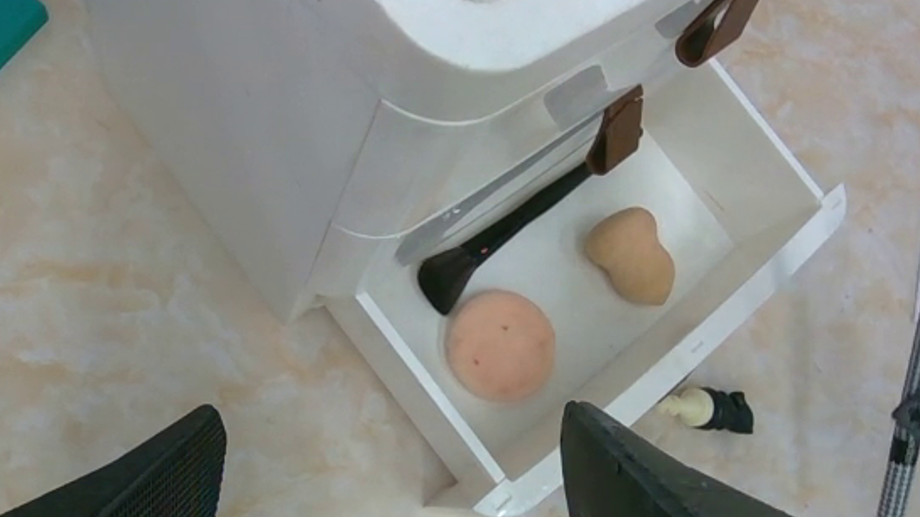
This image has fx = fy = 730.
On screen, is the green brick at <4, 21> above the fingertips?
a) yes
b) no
a

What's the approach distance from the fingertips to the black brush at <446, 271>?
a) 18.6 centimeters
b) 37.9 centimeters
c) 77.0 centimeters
a

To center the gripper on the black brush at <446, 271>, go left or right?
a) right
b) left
a

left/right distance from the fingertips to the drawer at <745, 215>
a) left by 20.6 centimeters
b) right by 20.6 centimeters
b

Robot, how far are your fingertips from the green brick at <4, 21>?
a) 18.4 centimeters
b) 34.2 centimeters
b

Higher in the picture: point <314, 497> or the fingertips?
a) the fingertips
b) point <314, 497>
a

